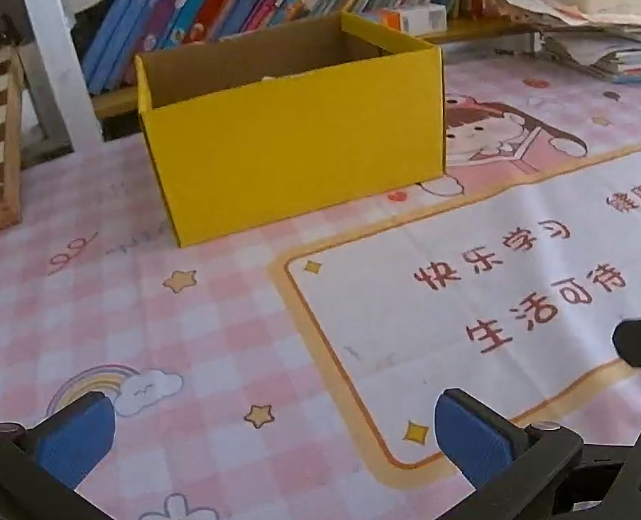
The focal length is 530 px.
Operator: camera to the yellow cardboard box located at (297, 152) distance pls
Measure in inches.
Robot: 15.6 in
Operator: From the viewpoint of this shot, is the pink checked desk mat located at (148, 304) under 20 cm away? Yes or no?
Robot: No
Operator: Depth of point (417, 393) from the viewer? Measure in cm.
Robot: 27.6 cm
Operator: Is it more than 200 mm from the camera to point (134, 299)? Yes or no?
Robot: Yes
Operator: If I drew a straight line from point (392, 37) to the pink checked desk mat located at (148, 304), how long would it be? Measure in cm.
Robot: 31.4 cm
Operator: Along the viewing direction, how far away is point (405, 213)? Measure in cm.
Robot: 41.6 cm
